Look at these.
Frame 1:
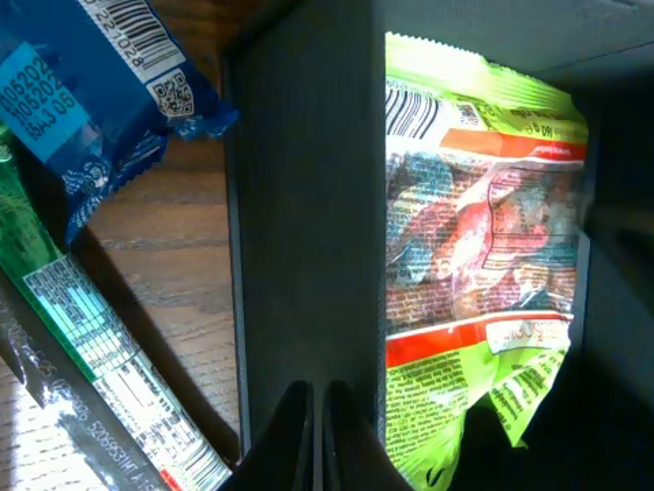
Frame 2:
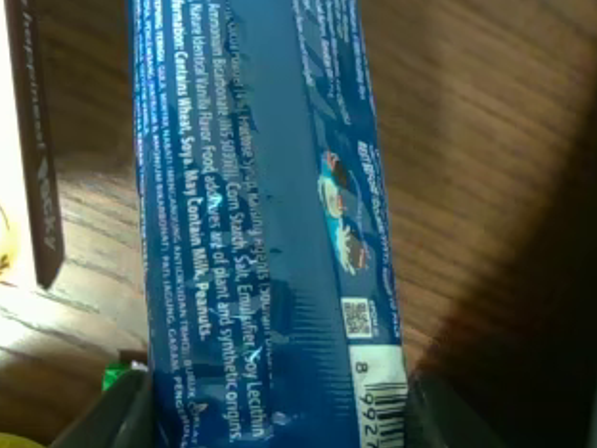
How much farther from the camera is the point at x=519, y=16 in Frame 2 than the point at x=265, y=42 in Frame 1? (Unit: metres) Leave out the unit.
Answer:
0.060
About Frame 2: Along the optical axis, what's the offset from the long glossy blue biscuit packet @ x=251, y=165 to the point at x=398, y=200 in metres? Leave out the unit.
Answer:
0.095
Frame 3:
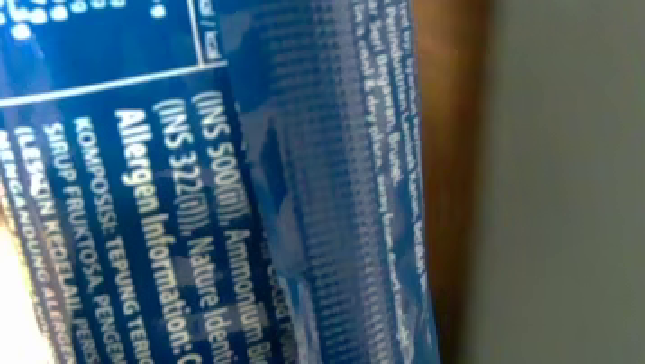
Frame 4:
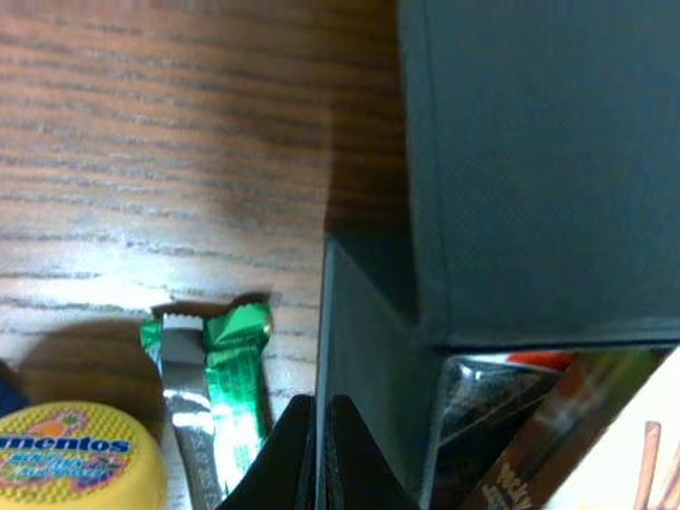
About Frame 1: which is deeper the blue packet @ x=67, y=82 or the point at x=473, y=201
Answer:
point at x=473, y=201
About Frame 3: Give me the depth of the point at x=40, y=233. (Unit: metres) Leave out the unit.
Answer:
0.055
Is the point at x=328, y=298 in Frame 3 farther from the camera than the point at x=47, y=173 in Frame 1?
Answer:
no
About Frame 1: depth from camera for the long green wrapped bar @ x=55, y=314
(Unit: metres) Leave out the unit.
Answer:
0.108
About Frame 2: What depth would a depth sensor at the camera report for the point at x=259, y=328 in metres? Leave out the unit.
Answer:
0.084
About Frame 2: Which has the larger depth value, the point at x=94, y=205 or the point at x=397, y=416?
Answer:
point at x=94, y=205
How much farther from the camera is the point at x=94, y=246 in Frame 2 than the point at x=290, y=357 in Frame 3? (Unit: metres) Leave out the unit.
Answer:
0.111
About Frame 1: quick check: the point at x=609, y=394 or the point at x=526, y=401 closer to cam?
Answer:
point at x=526, y=401
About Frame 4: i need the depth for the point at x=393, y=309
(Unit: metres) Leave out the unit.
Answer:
0.094
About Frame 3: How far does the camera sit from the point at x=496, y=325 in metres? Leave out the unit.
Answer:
0.197
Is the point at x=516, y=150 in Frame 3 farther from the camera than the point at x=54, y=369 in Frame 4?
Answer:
yes
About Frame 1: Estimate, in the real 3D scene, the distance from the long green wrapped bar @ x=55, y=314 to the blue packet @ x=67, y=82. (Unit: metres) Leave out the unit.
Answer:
0.057
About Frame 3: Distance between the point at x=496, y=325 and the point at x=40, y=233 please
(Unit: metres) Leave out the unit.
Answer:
0.171
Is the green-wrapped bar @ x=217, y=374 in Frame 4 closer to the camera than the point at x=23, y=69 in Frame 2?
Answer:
no
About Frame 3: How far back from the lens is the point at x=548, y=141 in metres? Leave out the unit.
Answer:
0.186
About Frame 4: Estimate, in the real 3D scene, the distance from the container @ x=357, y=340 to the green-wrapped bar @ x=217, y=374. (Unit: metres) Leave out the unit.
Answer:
0.046
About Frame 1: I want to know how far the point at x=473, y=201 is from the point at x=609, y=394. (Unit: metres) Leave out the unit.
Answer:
0.155
